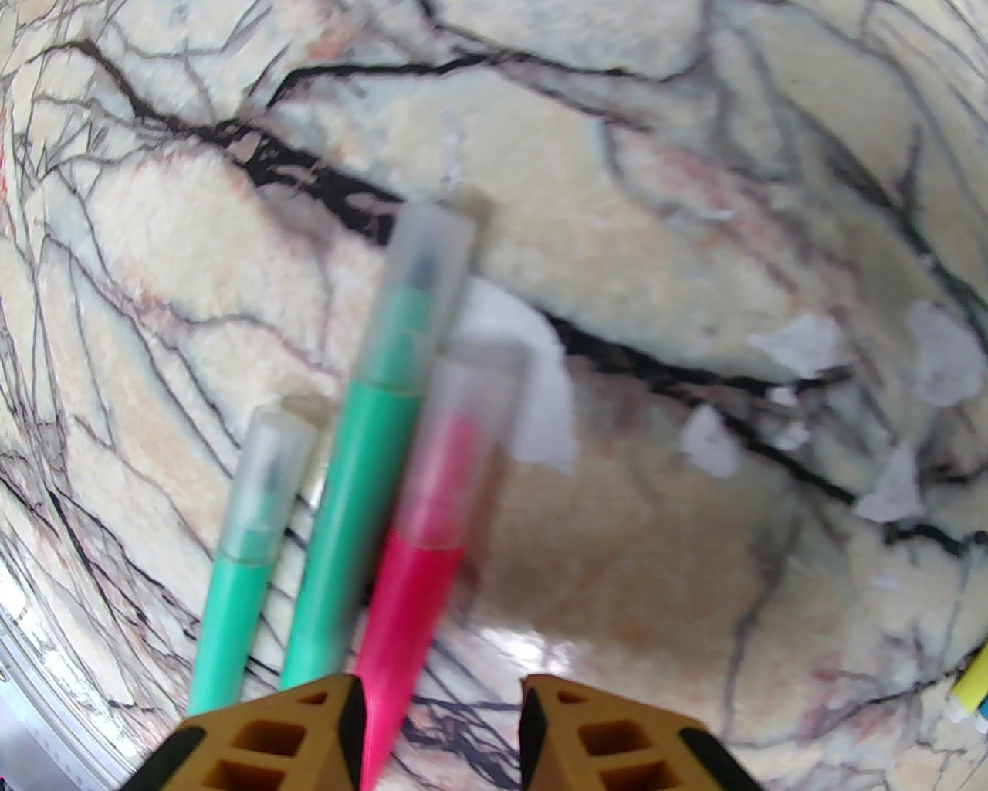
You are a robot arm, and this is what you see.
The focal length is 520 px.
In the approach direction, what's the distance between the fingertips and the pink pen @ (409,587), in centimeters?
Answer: 1.4 cm.
